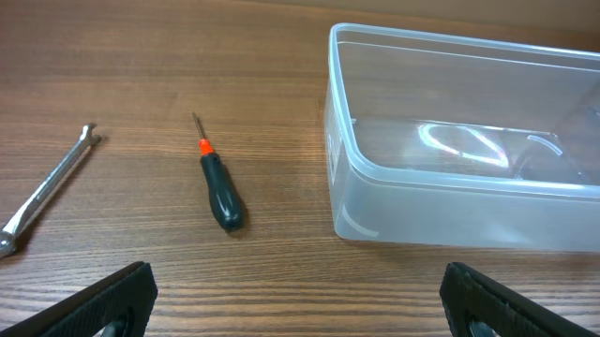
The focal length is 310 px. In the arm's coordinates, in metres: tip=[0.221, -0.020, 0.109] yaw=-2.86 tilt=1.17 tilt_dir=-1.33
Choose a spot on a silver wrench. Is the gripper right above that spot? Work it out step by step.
Silver wrench: at (41, 191)
Going straight down, the gripper lands: below the picture
Gap right in the picture ≈ -0.192 m
Gap up in the picture ≈ 0.104 m
Picture right, in the arm's axes = (cos(yaw), sin(yaw)) = (cos(-2.86), sin(-2.86)) = (-0.961, -0.278)
Picture up, in the arm's axes = (-sin(yaw), cos(yaw)) = (0.278, -0.961)
Move = gap right × picture right + gap up × picture up = -0.192 × (-0.961, -0.278) + 0.104 × (0.278, -0.961) = (0.213, -0.047) m
New position = tip + move = (0.221, -0.020) + (0.213, -0.047) = (0.434, -0.067) m
Distance to move = √(0.213² + (-0.047)²) = 0.218 m
Lined up (within 0.02 m)? 0.218 ≥ 0.02, so no
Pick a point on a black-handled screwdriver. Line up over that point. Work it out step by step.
Black-handled screwdriver: at (217, 187)
Going straight down, the gripper lands: below the picture
Gap right in the picture ≈ -0.056 m
Gap up in the picture ≈ 0.115 m
Picture right, in the arm's axes = (cos(yaw), sin(yaw)) = (cos(-2.86), sin(-2.86)) = (-0.961, -0.278)
Picture up, in the arm's axes = (-sin(yaw), cos(yaw)) = (0.278, -0.961)
Move = gap right × picture right + gap up × picture up = -0.056 × (-0.961, -0.278) + 0.115 × (0.278, -0.961) = (0.086, -0.095) m
New position = tip + move = (0.221, -0.020) + (0.086, -0.095) = (0.307, -0.115) m
Distance to move = √(0.086² + (-0.095)²) = 0.128 m
Lined up before moving (within 0.02 m)? 0.128 ≥ 0.02, so no
